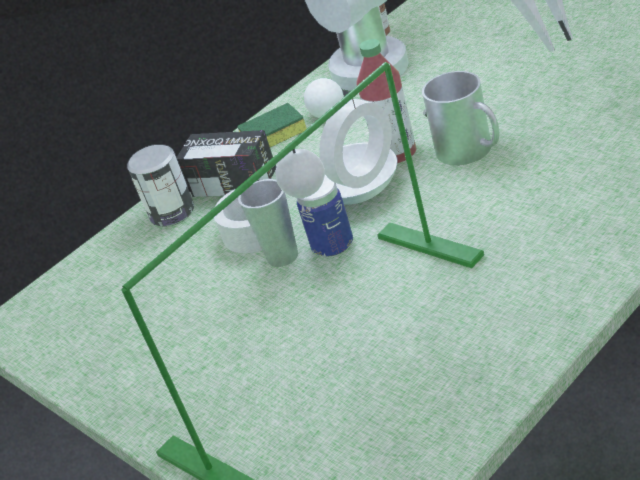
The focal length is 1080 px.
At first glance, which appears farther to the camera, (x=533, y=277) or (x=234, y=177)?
(x=234, y=177)

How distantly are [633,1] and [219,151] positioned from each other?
781mm

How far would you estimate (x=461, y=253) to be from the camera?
1437 mm

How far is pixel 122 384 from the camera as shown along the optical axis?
1.417m

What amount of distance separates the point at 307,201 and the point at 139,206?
1.305 feet

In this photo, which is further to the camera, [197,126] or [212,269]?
[197,126]

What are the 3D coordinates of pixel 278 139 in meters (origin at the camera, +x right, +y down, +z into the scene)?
(-0.069, -0.167, 1.788)

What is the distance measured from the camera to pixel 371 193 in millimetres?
1564

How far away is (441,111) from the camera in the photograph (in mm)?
1565

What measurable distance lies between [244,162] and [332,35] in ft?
7.550

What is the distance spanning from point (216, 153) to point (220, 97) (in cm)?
207.5

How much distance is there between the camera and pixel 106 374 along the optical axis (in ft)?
4.727

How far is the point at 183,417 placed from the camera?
1.191 meters

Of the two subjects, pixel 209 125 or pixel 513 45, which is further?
pixel 209 125

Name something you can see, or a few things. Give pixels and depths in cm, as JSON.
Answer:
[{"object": "sponge", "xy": [277, 124], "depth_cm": 178.7}, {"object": "ball", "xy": [322, 96], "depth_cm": 177.4}]

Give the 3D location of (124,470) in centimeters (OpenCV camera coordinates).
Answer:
(-44.2, 52.1, 243.4)

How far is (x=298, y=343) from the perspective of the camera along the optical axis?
4.577 feet

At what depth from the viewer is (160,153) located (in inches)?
64.68
